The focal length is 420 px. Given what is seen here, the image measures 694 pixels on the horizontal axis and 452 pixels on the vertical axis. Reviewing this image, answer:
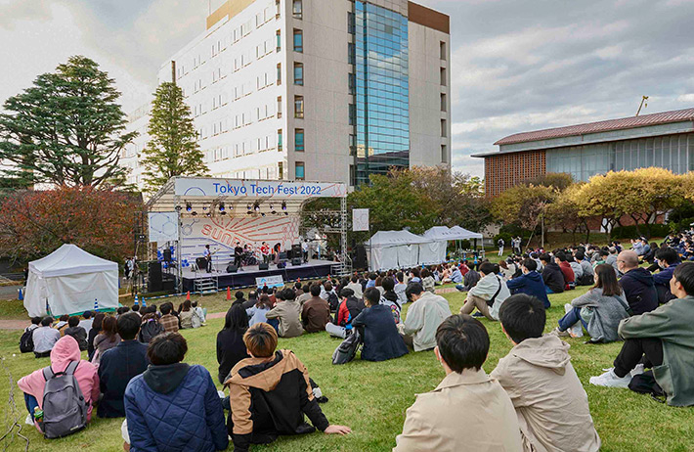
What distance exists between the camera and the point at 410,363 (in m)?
5.36

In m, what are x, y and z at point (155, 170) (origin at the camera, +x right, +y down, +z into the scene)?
(-15.05, -4.35, 33.03)

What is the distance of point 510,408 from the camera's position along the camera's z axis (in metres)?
2.04

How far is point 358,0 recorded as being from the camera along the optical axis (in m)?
38.7

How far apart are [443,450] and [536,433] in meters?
0.85

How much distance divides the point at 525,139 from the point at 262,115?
29.0m

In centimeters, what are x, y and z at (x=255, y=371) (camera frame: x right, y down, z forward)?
(-68, 109, 314)

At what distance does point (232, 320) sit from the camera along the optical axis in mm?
4945

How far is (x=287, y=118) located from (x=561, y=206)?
23563 millimetres

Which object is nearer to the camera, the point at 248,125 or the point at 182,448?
the point at 182,448

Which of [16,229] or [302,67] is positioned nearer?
[16,229]

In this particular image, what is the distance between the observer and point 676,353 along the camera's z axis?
3266 mm

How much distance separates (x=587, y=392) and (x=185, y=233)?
21.8 m

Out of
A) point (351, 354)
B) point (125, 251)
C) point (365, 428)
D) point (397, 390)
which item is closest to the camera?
point (365, 428)

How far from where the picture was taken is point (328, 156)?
36.8m

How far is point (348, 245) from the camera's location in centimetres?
2623

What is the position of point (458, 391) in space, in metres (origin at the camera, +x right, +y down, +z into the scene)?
(0.53, 0.78, 1.98)

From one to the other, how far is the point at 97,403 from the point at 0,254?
18040 millimetres

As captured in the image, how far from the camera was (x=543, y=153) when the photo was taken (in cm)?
4538

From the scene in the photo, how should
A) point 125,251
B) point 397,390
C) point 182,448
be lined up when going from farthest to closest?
point 125,251
point 397,390
point 182,448

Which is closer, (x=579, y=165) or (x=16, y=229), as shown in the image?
(x=16, y=229)

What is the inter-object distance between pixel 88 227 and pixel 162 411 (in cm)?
1848

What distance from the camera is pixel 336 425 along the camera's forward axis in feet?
11.9
